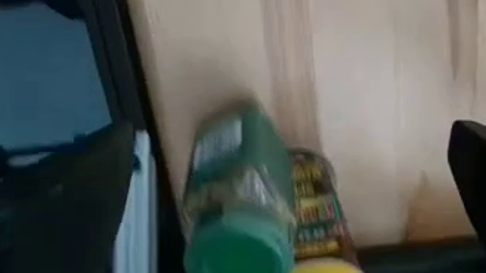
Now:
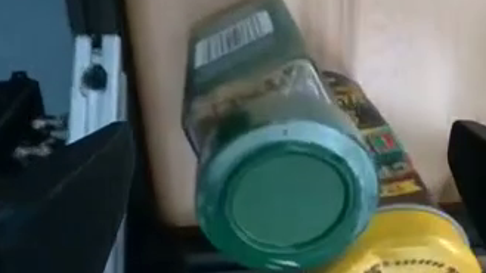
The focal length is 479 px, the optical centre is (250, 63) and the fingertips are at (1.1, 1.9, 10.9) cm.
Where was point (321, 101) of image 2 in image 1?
[261, 202]
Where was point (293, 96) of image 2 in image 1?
[243, 198]
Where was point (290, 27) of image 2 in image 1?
[253, 135]
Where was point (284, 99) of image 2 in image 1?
[238, 200]
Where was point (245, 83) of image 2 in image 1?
[218, 184]
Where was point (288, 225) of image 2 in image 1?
out of view
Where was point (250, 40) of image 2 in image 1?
[226, 149]
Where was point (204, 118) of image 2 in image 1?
[193, 209]
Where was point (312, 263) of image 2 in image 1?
out of view
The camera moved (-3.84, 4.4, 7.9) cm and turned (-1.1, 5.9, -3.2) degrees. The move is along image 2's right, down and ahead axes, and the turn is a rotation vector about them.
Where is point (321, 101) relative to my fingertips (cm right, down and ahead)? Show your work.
Match in image 1: (261, 202)
Lens distortion: small
With the camera's turn undone = (261, 202) rotated by (1.1, -5.9, 3.2) degrees = (204, 192)
Parallax in x = 204 - 321 = -117 px
Pixels from centre = 204 - 250 = -46 px
Depth = (focal length × move right - pixels from centre × move ahead) / parallax = (479 × (-3.84) - (-46) × 7.9) / (-117) = (-1839.36 - (-363.4)) / (-117) = -1475.96 / (-117) = 12.6 cm
Right of the camera = (x - centre x) × depth / focal length = (321 - 250) × 12.6 / 479 = 1.9 cm
Down from the camera = (y - centre y) × depth / focal length = (101 - 63) × 12.6 / 479 = 1.0 cm
Offset = (right, down, depth) - fingertips = (1.9, 1.0, 12.6) - (1.1, 1.9, 10.9) = (0.8, -0.9, 1.7) cm
Would the fingertips close on that exact spot? no
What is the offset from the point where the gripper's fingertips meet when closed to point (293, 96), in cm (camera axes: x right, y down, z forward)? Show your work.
Match in image 1: (243, 198)
Lens distortion: small
With the camera's turn undone = (243, 198) rotated by (1.1, -5.9, 3.2) degrees = (186, 187)
Parallax in x = 186 - 293 = -107 px
Pixels from centre = 186 - 250 = -64 px
Depth = (focal length × move right - pixels from centre × move ahead) / parallax = (479 × (-3.84) - (-64) × 7.9) / (-107) = (-1839.36 - (-505.6)) / (-107) = -1333.76 / (-107) = 12.5 cm
Right of the camera = (x - centre x) × depth / focal length = (293 - 250) × 12.5 / 479 = 1.1 cm
Down from the camera = (y - centre y) × depth / focal length = (96 - 63) × 12.5 / 479 = 0.9 cm
Offset = (right, down, depth) - fingertips = (1.1, 0.9, 12.5) - (1.1, 1.9, 10.9) = (0.0, -1.0, 1.6) cm
Would the fingertips close on that exact spot? no
